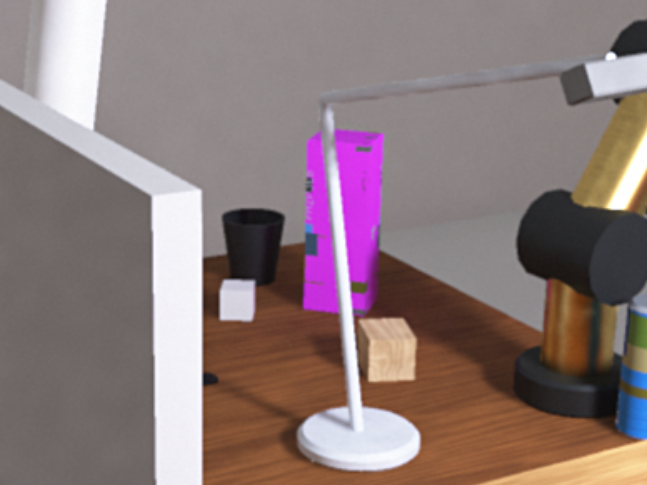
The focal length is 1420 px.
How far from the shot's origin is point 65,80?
3.650ft

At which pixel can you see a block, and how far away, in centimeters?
(386, 349), 146.2 centimeters

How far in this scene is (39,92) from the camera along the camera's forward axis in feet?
3.659

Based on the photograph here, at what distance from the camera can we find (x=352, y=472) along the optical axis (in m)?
1.270

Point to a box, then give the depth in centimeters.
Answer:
(357, 220), 162.4 centimeters

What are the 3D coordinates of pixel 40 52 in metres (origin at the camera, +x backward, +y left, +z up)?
(-1.112, 0.222, 0.149)

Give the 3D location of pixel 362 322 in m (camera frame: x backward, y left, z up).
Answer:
(-1.506, -0.042, -0.085)

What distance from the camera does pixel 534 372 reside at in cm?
141.4

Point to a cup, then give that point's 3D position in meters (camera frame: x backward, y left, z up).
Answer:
[252,244], at (-1.722, 0.086, -0.002)

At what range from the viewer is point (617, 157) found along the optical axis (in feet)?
4.516

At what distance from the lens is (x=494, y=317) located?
166.4cm

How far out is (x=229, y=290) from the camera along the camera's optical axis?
1623 millimetres

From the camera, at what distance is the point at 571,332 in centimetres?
139.4
